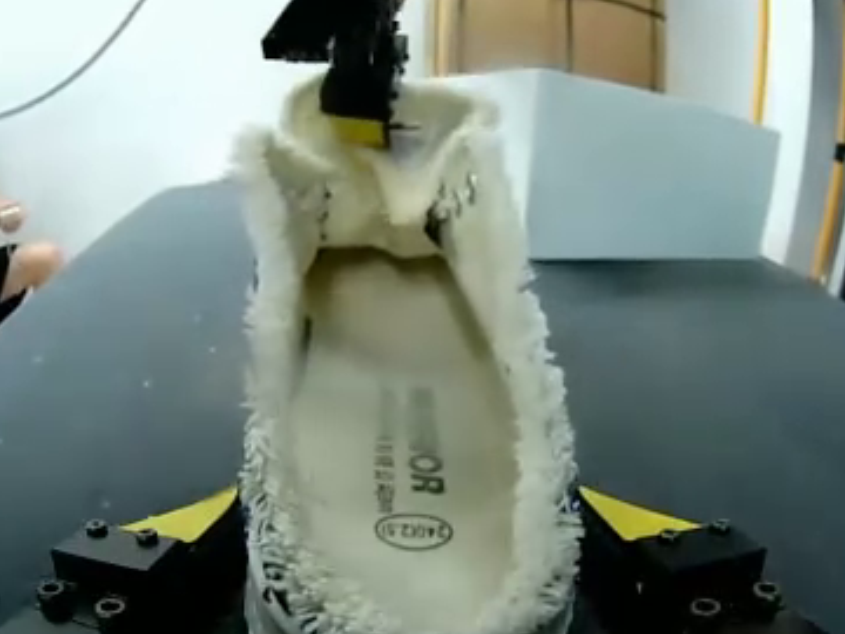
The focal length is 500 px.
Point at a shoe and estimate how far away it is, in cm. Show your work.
Pixel: (428, 506)
Endpoints: (251, 410), (565, 405)
Span in the image = √((565 - 251)² + (410 - 405)²) = 314 px
Actual span ≈ 6.8 cm
Depth = focal length × actual span / span in the image = 500 × 6.8 / 314 = 10.8 cm
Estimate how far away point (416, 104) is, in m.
0.185
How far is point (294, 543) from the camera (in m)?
0.083
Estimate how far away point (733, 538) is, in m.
0.071
